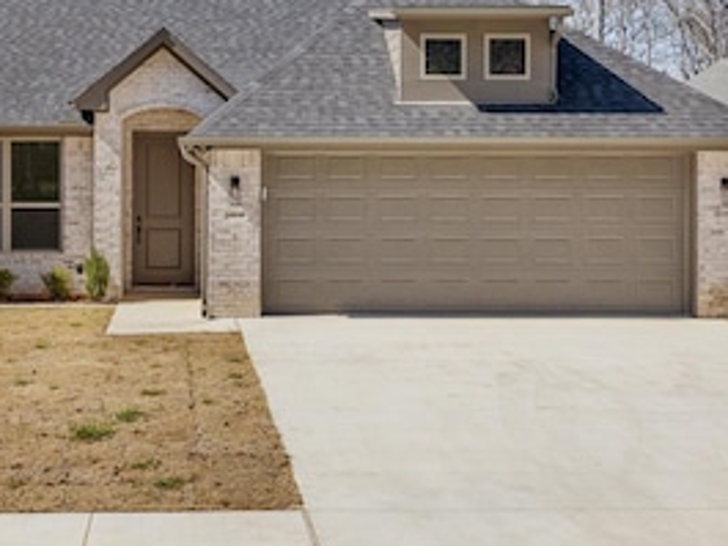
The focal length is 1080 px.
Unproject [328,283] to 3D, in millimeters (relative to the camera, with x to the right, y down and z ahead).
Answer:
(-513, 140, 15005)

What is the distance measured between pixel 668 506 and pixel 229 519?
2.62 m

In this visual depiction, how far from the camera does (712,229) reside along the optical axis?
15.7 m

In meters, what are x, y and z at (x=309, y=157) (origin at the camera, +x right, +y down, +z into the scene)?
(-0.75, -1.57, 14.78)

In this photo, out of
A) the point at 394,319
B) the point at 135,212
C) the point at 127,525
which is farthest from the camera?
the point at 135,212

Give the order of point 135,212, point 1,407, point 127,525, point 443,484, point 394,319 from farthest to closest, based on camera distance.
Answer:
point 135,212 > point 394,319 > point 1,407 > point 443,484 > point 127,525

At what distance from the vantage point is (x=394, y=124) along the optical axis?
1486 cm

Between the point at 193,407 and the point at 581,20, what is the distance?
33.5 metres

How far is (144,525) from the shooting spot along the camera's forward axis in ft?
19.7

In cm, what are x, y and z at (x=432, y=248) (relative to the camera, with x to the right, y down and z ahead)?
(90, -36, 1529)

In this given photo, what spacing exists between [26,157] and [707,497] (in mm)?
12187

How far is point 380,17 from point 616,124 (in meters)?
3.50

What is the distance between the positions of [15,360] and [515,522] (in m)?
6.50

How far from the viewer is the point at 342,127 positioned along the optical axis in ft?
48.1

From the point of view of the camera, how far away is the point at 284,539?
594 centimetres

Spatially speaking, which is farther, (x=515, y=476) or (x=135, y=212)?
(x=135, y=212)

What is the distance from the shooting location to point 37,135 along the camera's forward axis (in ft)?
53.1

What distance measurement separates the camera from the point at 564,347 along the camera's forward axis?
508 inches

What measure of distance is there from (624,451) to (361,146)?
24.0 feet

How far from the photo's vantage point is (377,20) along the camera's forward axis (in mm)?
15814

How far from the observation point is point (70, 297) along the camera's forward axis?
53.6ft

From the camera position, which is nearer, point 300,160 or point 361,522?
point 361,522

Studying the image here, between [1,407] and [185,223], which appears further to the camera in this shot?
[185,223]
